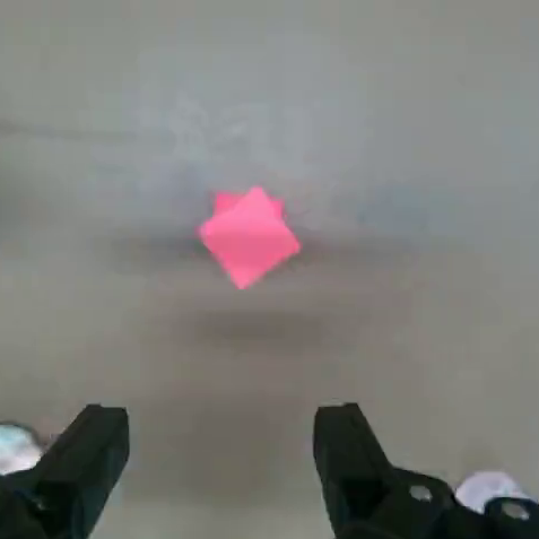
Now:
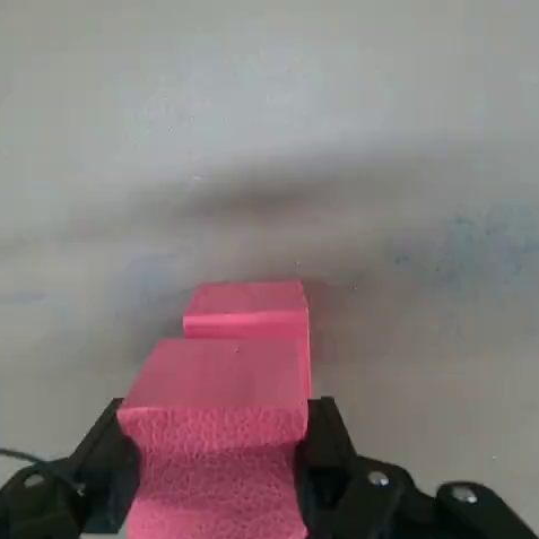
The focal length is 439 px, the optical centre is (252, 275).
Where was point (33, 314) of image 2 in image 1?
[118, 178]
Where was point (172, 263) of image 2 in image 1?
[211, 169]
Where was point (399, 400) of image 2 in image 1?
[320, 287]
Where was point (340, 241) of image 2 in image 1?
[309, 182]
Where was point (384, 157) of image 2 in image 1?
[344, 141]
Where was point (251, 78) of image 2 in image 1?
[284, 78]
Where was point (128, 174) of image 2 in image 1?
[201, 111]
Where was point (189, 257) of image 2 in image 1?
[222, 168]
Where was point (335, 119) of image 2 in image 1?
[322, 113]
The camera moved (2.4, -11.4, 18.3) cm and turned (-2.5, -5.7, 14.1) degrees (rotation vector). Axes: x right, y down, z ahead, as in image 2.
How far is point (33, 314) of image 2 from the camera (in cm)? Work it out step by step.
Same point in image 1: (118, 178)
Lens distortion: small
Corrected for the turn = (118, 178) rotated by (2.5, 5.7, -14.1) degrees = (142, 191)
Disparity in y = 191 - 314 = -123 px
Pixels from centre = 191 - 275 = -84 px
Depth = (focal length * move down - pixels from centre * move ahead) / disparity = (439 * (-11.4) - (-84) * 18.3) / (-123) = (-5004.6 - (-1537.2)) / (-123) = -3467.4 / (-123) = 28.2 cm
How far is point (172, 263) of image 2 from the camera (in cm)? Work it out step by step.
Same point in image 1: (211, 169)
Lens distortion: small
Corrected for the turn = (211, 169) rotated by (2.5, 5.7, -14.1) degrees = (227, 157)
Disparity in y = 157 - 263 = -106 px
Pixels from centre = 157 - 275 = -118 px
Depth = (focal length * move down - pixels from centre * move ahead) / disparity = (439 * (-11.4) - (-118) * 18.3) / (-106) = (-5004.6 - (-2159.4)) / (-106) = -2845.2 / (-106) = 26.8 cm
